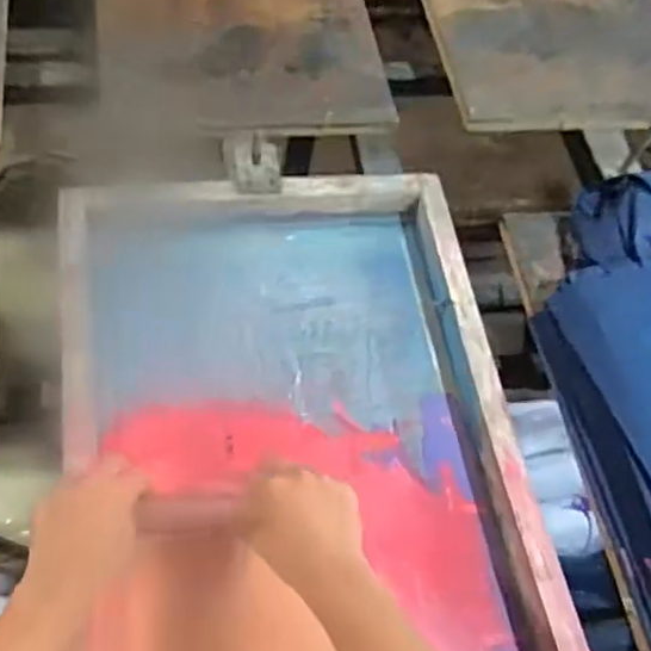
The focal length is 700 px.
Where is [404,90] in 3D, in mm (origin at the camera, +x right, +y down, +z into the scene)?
(114, -349, 1171)

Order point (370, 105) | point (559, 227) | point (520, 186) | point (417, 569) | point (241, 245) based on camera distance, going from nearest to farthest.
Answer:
point (417, 569) < point (241, 245) < point (559, 227) < point (370, 105) < point (520, 186)

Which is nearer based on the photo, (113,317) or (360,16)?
(113,317)

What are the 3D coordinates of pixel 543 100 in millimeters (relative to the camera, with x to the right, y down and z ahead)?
(302, -307, 1110)

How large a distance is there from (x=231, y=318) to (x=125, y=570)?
0.357m

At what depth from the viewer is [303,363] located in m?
0.782

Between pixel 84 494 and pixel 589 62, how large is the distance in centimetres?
98.8

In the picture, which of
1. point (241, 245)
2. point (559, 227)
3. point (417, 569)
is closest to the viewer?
point (417, 569)

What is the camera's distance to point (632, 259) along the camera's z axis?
881 mm

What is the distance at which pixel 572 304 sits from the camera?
85.8 cm

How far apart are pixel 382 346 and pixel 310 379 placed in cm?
9.6

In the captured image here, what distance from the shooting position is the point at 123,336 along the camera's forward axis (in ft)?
2.465

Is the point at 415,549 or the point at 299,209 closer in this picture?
the point at 415,549

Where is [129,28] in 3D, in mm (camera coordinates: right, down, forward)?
(-289, -423, 1079)

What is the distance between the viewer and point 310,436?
728mm

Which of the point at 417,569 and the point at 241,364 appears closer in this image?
the point at 417,569

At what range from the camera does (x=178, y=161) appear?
41.77 inches

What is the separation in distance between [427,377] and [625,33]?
716mm

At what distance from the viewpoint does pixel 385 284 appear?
0.864 metres

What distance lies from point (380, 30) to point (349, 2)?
4.264ft

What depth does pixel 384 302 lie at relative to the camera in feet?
2.778

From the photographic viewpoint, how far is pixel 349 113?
1054 mm

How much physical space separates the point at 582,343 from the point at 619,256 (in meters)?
0.117
